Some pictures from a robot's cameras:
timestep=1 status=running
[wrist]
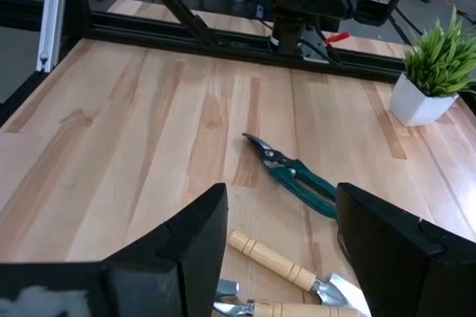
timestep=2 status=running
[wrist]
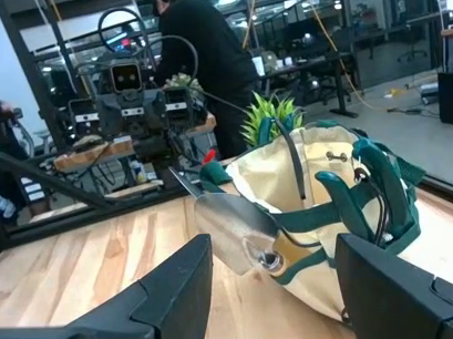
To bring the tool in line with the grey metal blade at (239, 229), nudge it left.
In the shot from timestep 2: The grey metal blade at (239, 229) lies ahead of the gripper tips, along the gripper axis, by 11.4 centimetres.
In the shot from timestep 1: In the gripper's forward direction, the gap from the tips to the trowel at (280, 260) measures 13.8 centimetres.
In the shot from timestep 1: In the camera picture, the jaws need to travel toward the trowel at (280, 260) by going down.
